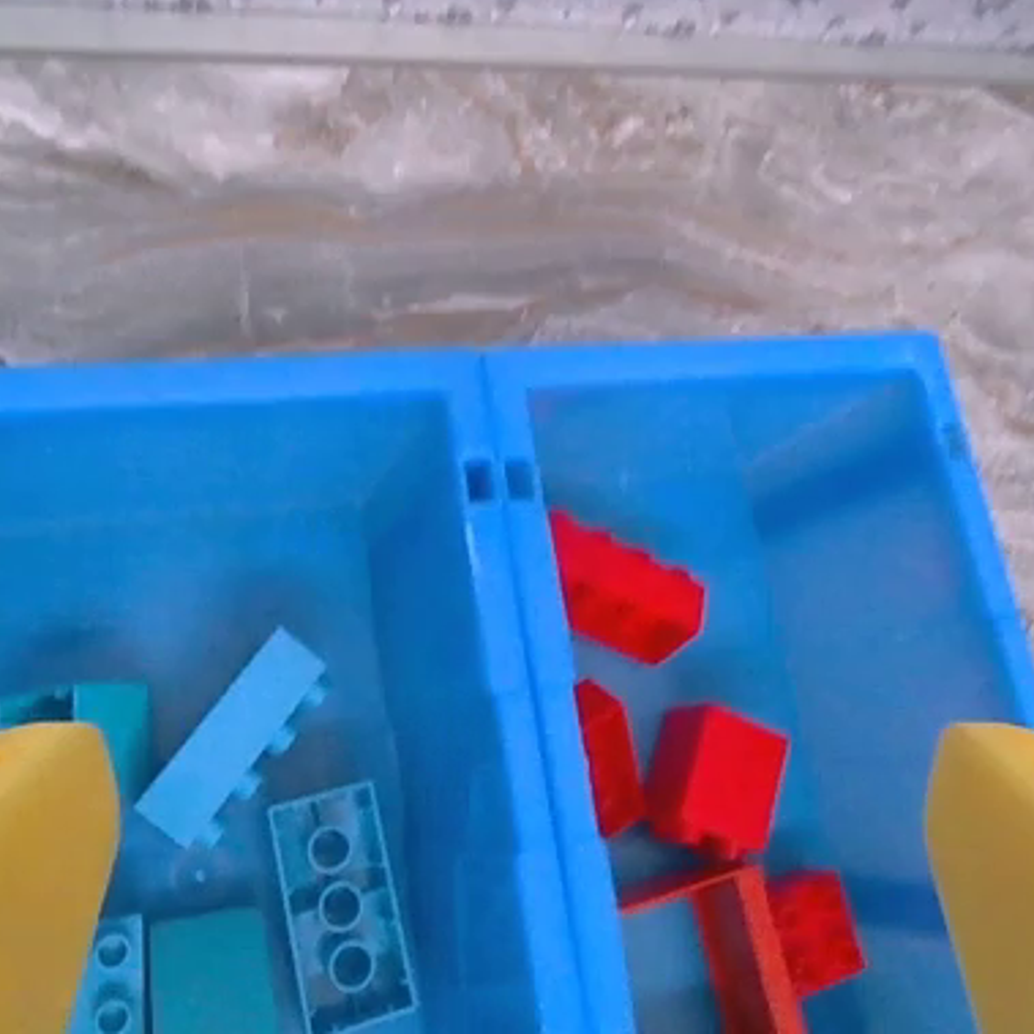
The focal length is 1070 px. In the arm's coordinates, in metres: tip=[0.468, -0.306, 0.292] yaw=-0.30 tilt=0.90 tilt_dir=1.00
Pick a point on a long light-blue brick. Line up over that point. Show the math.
Long light-blue brick: pixel (233, 740)
Spot straight below the gripper: (244, 829)
Offset right in the image ~ -0.008 m
Offset up in the image ~ 0.023 m
Image right, in the arm's axes = (cos(yaw), sin(yaw)) = (cos(-0.30), sin(-0.30)) = (0.955, -0.296)
Image up, in the arm's axes = (-sin(yaw), cos(yaw)) = (0.296, 0.955)
Move = offset right * image right + offset up * image up = -0.008 * (0.955, -0.296) + 0.023 * (0.296, 0.955) = (-0.001, 0.024) m
Target = tip + move = (0.468, -0.306) + (-0.001, 0.024) = (0.467, -0.282) m
Length of the move = sqrt((-0.001)**2 + 0.024**2) = 0.024 m
Lined up to begin with (within 0.02 m)? 0.024 >= 0.02, so no
